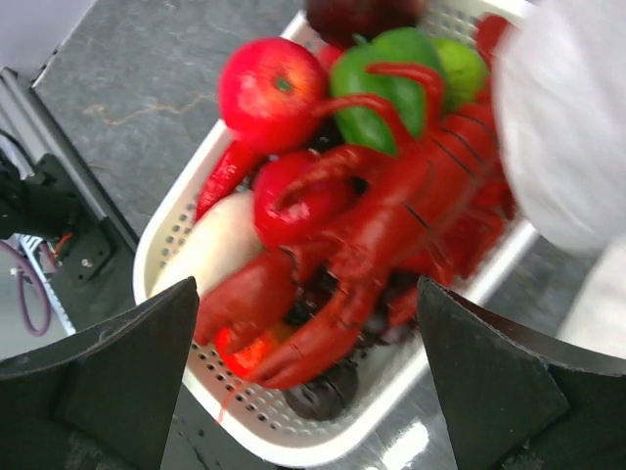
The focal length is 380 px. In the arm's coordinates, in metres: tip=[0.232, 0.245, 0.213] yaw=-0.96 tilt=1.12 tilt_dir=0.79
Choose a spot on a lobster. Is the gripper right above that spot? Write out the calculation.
Lobster: pixel (391, 225)
Spot straight below the gripper: (359, 300)
Error right in the picture: about 0.025 m
Error up in the picture: about 0.039 m
Picture right, in the arm's axes = (cos(yaw), sin(yaw)) = (cos(-0.96), sin(-0.96)) = (0.574, -0.819)
Picture up, in the arm's axes = (-sin(yaw), cos(yaw)) = (0.819, 0.574)
Move = error right * picture right + error up * picture up = 0.025 * (0.574, -0.819) + 0.039 * (0.819, 0.574) = (0.046, 0.002) m
New position = tip + move = (0.232, 0.245) + (0.046, 0.002) = (0.278, 0.247) m
Length of the move = sqrt(0.046^2 + 0.002^2) = 0.046 m
Lined up (within 0.02 m)? 0.046 >= 0.02, so no
